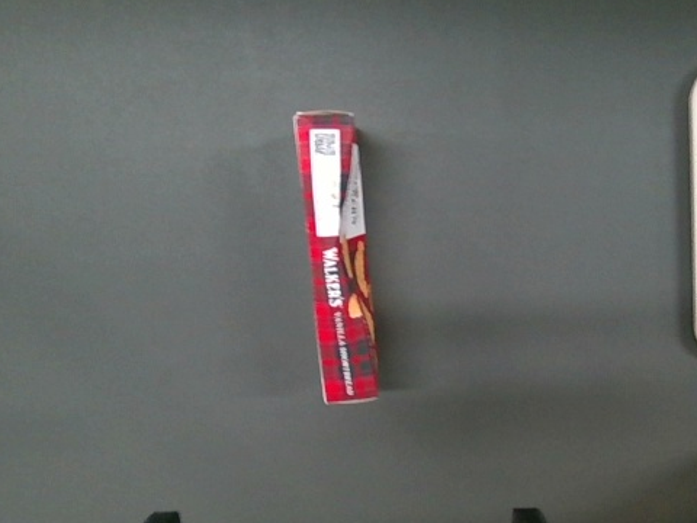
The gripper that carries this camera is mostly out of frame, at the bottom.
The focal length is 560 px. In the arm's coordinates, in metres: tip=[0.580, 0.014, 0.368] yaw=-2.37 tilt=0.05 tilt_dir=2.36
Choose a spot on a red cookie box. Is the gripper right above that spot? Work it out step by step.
Red cookie box: pixel (341, 260)
Where the gripper would land: (365, 323)
Offset right in the picture ~ -0.016 m
Offset up in the picture ~ 0.049 m
Picture right, in the arm's axes = (cos(yaw), sin(yaw)) = (cos(-2.37), sin(-2.37)) = (-0.717, -0.697)
Picture up, in the arm's axes = (-sin(yaw), cos(yaw)) = (0.697, -0.717)
Move = offset right * picture right + offset up * picture up = -0.016 * (-0.717, -0.697) + 0.049 * (0.697, -0.717) = (0.046, -0.024) m
Target = tip + move = (0.580, 0.014) + (0.046, -0.024) = (0.626, -0.010) m
Distance to move = sqrt(0.046**2 + (-0.024)**2) = 0.052 m
Lined up (within 0.02 m)? 0.052 >= 0.02, so no
